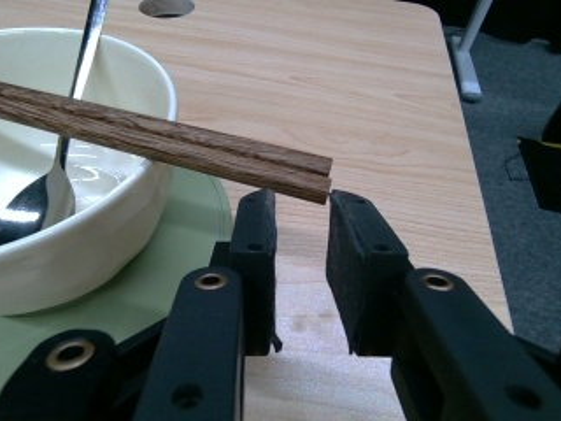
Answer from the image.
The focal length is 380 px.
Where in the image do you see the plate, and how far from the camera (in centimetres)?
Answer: x=181, y=246, 17.2 centimetres
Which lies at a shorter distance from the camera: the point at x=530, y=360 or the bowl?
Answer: the point at x=530, y=360
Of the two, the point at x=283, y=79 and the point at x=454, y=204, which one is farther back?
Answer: the point at x=283, y=79
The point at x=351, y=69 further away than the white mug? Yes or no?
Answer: I can't answer that: there isn't a white mug in the photo.
